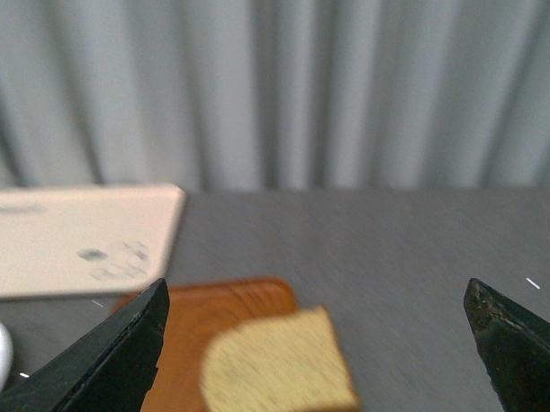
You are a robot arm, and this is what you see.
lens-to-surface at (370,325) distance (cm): 42
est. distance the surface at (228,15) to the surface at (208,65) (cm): 8
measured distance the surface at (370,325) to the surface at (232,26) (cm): 47
